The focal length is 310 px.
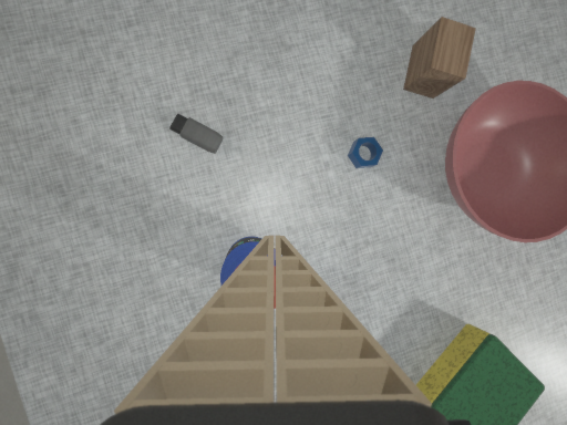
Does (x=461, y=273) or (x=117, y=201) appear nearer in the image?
(x=117, y=201)

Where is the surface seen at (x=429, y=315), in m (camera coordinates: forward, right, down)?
(0.298, 0.141, 0.100)

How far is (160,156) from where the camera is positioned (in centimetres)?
26.7

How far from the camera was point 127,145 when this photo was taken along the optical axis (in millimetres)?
264

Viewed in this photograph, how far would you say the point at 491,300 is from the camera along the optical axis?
30.7 centimetres

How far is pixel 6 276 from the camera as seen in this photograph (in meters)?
0.249

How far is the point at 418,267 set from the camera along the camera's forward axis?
297mm

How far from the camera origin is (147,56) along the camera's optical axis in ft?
0.878

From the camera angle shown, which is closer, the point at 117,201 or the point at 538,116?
the point at 117,201

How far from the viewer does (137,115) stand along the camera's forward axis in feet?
0.871

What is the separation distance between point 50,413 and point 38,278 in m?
0.111

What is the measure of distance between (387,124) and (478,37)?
0.444 feet

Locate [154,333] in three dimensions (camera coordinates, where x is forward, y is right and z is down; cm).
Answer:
(26.4, -11.0, 10.4)

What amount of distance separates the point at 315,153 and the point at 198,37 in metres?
0.146

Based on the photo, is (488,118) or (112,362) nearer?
(112,362)

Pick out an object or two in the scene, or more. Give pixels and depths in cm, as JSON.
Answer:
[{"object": "bowl", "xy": [512, 162], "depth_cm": 30.9}, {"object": "plug", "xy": [196, 133], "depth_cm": 26.0}, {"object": "nut", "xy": [372, 149], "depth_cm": 28.7}, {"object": "block", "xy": [440, 58], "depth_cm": 25.6}, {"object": "sponge", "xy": [480, 381], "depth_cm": 26.7}]

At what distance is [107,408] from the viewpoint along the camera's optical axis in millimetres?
258

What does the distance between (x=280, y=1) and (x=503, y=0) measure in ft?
0.756
